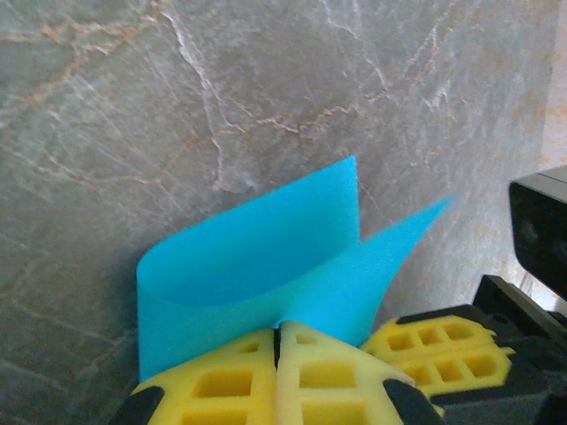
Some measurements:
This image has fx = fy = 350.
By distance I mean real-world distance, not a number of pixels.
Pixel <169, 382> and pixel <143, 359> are 1.7 cm apart.
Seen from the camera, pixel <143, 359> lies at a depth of 7.7 cm.
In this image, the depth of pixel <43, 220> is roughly 6.1 cm.
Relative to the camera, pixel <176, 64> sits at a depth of 7.4 cm.
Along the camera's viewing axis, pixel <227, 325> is 8.7 cm out.
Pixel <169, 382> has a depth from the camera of 6.4 cm.
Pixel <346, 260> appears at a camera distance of 12.6 cm.
